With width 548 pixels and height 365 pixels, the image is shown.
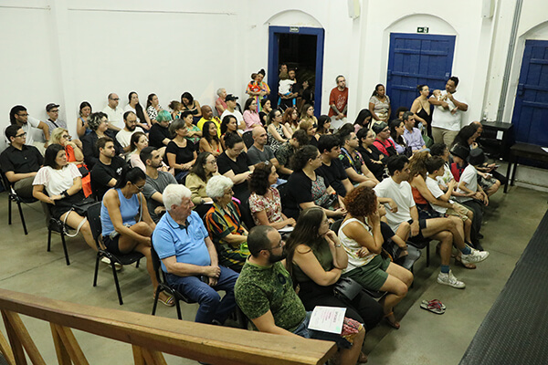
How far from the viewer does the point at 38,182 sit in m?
4.89

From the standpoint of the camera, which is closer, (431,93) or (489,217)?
(489,217)

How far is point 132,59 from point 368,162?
17.3 feet

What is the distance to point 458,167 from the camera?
5781 mm

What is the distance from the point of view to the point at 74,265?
4.90m

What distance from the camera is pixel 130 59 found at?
8.92 meters

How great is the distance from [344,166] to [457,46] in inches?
174

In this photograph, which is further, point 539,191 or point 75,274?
point 539,191

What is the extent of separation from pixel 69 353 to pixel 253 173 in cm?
263

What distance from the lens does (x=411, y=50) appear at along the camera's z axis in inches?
360

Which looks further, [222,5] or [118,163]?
[222,5]

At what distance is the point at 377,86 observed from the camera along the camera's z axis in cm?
912

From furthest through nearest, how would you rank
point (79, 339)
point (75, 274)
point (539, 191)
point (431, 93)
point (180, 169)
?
point (431, 93) > point (539, 191) > point (180, 169) > point (75, 274) > point (79, 339)

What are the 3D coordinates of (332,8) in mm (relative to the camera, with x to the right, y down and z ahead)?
(1228, -3626, 9789)

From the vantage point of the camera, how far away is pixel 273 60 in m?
10.9

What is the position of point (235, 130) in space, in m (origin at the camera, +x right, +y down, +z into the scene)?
(-0.56, -0.75, 6.80)

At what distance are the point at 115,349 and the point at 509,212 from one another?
5.53m

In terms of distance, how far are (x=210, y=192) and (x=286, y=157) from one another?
2352 mm

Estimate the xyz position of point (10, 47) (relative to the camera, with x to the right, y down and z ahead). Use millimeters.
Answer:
(-4036, -2063, 7195)

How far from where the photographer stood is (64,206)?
5.00m

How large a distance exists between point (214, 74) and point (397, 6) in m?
4.14

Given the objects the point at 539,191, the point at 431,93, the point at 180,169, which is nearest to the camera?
the point at 180,169

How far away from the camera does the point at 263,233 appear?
2.90 metres
